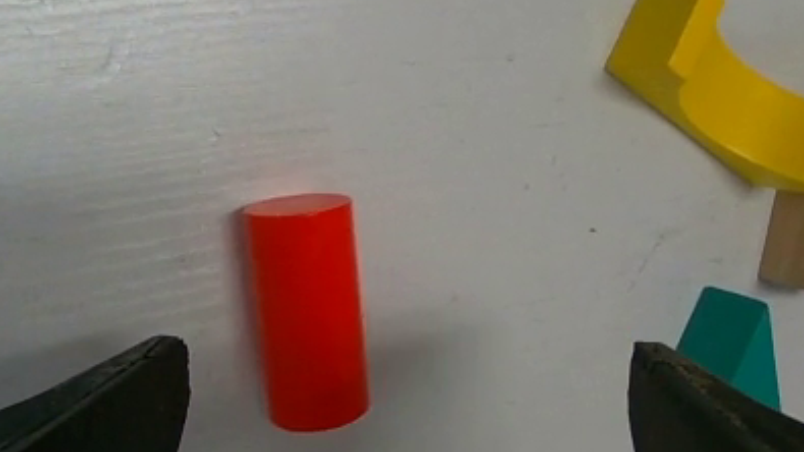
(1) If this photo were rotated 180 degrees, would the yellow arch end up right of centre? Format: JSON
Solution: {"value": "no"}
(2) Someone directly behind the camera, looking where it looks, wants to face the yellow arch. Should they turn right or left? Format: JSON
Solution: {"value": "right"}
